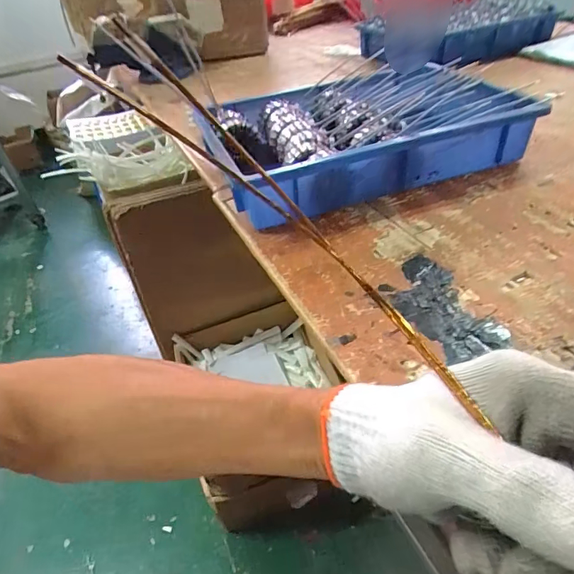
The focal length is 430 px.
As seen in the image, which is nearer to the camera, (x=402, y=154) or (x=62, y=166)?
(x=402, y=154)

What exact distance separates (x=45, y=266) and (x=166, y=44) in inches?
50.03

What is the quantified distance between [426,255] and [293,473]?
310 millimetres

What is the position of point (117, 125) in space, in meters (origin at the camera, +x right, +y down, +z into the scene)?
(-0.691, -0.659, 1.760)

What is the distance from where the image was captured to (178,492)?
3.571ft

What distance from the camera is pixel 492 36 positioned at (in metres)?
1.164

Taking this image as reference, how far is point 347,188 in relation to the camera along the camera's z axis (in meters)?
0.542

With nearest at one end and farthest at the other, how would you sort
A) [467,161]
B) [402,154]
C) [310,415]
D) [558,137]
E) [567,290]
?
[310,415] < [567,290] < [402,154] < [467,161] < [558,137]

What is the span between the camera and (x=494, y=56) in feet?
4.006

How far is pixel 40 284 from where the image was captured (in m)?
1.860

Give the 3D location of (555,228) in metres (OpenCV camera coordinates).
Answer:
(0.310, -0.068, 0.498)

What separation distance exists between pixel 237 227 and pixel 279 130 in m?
0.191

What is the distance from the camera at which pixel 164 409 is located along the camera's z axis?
0.842 feet

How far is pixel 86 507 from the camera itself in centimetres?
110.7

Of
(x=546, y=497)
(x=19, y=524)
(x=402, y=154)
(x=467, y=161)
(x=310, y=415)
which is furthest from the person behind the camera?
(x=19, y=524)

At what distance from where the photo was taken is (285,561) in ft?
3.146

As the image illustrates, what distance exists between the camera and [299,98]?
27.85 inches

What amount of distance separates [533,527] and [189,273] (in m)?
0.964

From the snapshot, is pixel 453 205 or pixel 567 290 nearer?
pixel 567 290

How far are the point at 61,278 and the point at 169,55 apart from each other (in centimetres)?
116.5

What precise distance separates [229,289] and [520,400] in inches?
36.28

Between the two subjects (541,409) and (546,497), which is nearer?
(546,497)

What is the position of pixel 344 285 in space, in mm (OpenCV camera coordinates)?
(60, -2, 446)
